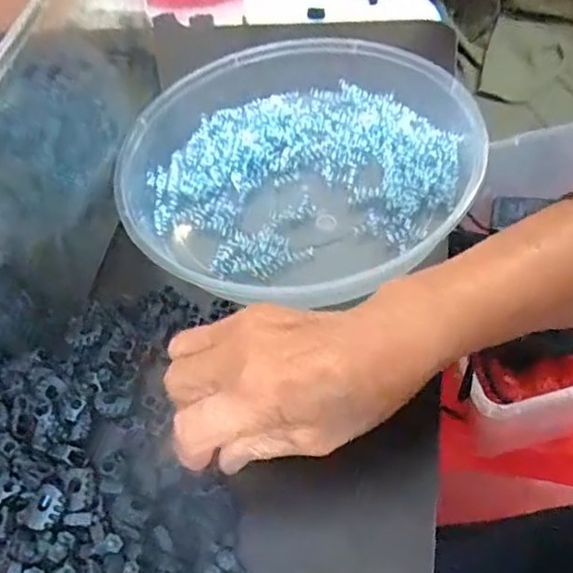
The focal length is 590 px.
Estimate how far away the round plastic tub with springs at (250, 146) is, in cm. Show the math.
Edge pixels: (114, 174), (484, 174)
True size: about 24.8 cm
Size in pixels = 484 - 114 = 370 px
Distance = focal length * true size / size in pixels = 590 * 24.8 / 370 = 39.5 cm
